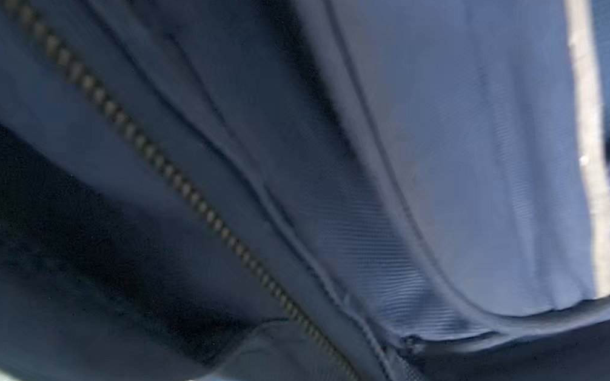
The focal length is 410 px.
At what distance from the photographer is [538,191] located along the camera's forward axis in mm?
88

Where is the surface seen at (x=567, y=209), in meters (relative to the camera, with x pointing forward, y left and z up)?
(0.089, -0.065, -0.004)

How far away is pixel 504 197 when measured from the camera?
8.9 centimetres

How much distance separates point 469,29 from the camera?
7.6cm

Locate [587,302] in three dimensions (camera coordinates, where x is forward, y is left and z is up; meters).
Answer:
(0.103, -0.082, -0.031)

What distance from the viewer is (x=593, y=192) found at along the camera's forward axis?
0.089 m

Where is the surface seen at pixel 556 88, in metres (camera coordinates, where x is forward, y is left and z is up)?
(0.079, -0.055, 0.021)

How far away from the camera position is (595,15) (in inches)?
3.18

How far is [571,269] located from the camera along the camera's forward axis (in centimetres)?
9.6

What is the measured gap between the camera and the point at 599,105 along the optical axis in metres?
0.086

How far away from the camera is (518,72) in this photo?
7.9 cm

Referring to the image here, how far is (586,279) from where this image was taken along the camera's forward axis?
3.80 inches
